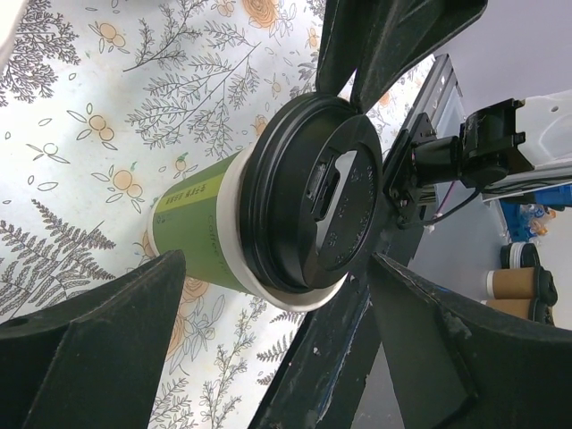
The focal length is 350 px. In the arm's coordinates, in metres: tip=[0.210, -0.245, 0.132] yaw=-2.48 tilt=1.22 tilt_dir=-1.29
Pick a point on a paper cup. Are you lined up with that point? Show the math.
Paper cup: at (193, 219)
Where the gripper would land if lowered straight down: (275, 260)
Error right in the picture ≈ -0.017 m
Error up in the picture ≈ 0.019 m
Picture right, in the arm's axes = (cos(yaw), sin(yaw)) = (cos(-2.48), sin(-2.48)) = (-0.789, -0.614)
Picture up, in the arm's axes = (-sin(yaw), cos(yaw)) = (0.614, -0.789)
Move = error right × picture right + error up × picture up = -0.017 × (-0.789, -0.614) + 0.019 × (0.614, -0.789) = (0.025, -0.005) m
Goal = tip + move = (0.210, -0.245) + (0.025, -0.005) = (0.235, -0.250) m
Length of the move = √(0.025² + (-0.005)²) = 0.025 m
Lined up (within 0.02 m)? 0.025 ≥ 0.02, so no
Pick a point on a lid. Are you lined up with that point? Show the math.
Lid: at (297, 191)
Where the gripper would land if lowered straight down: (275, 260)
Error right in the picture ≈ -0.018 m (measured in the arm's xy plane; from this camera angle, the point appears right of the landing spot)
Error up in the picture ≈ 0.021 m
Picture right, in the arm's axes = (cos(yaw), sin(yaw)) = (cos(-2.48), sin(-2.48)) = (-0.789, -0.614)
Picture up, in the arm's axes = (-sin(yaw), cos(yaw)) = (0.614, -0.789)
Move = error right × picture right + error up × picture up = -0.018 × (-0.789, -0.614) + 0.021 × (0.614, -0.789) = (0.027, -0.006) m
Goal = tip + move = (0.210, -0.245) + (0.027, -0.006) = (0.237, -0.251) m
Length of the move = √(0.027² + (-0.006)²) = 0.028 m
Lined up (within 0.02 m)? 0.028 ≥ 0.02, so no
